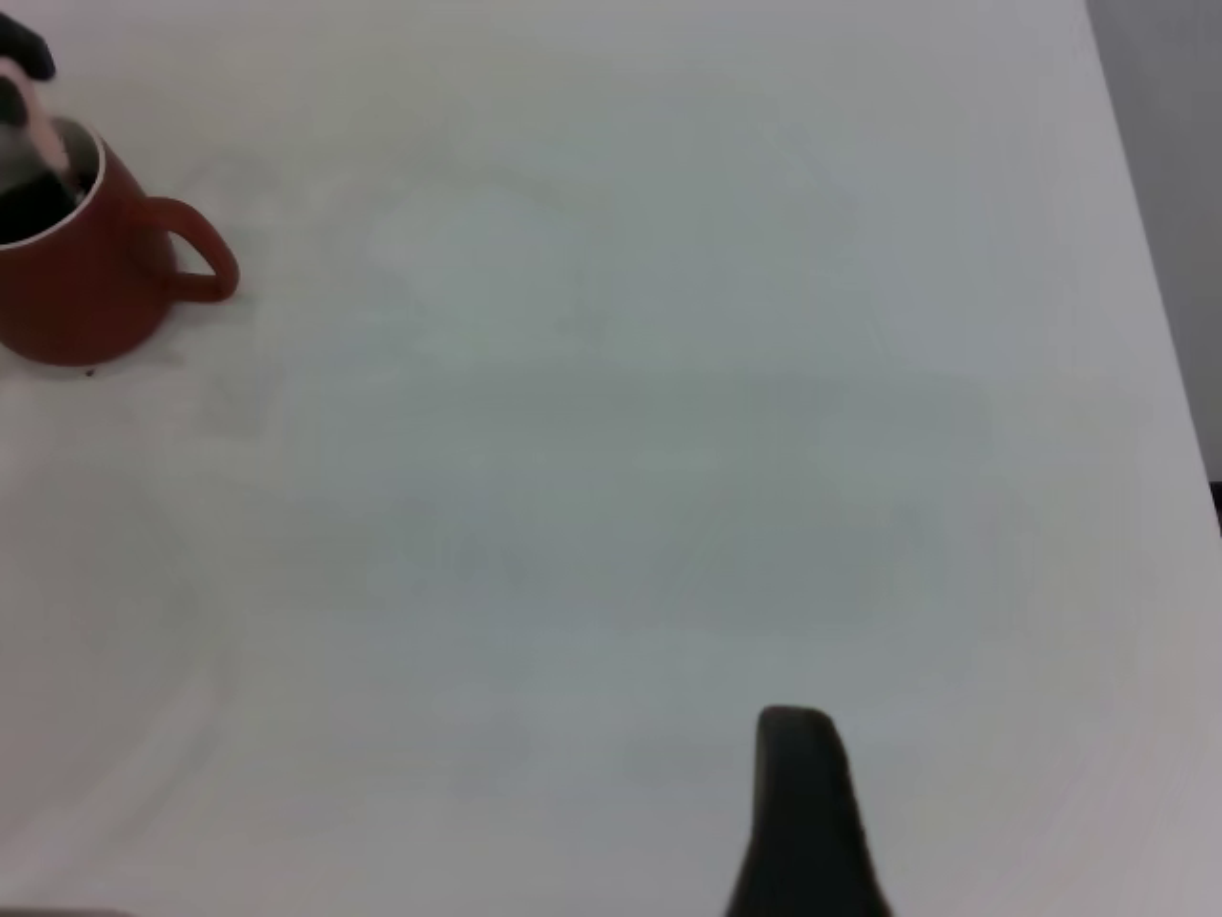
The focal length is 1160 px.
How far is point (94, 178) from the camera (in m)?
0.54
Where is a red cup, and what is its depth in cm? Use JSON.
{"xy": [77, 287], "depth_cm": 51.8}
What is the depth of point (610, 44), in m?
0.68
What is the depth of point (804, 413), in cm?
55.6
